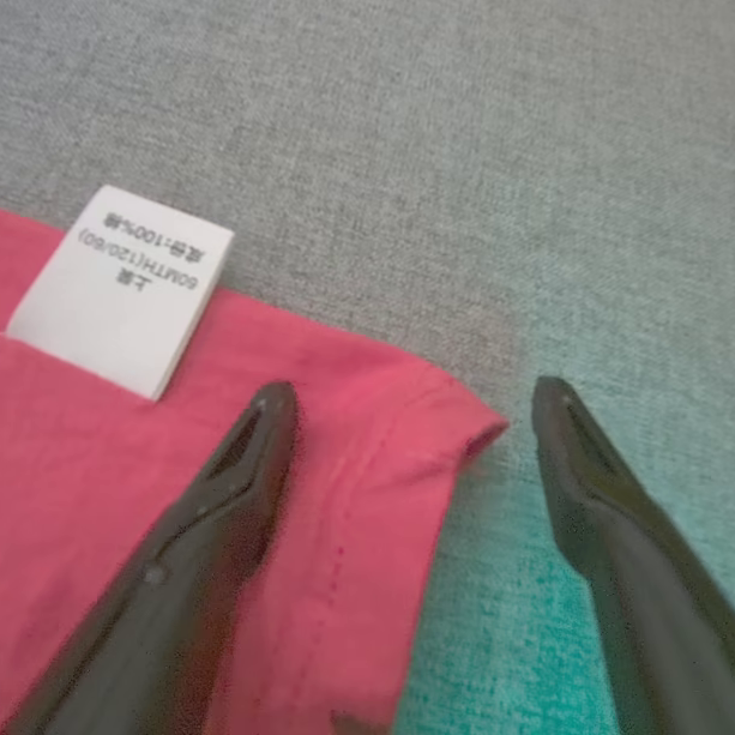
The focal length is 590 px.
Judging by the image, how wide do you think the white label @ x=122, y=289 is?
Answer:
2.7 centimetres
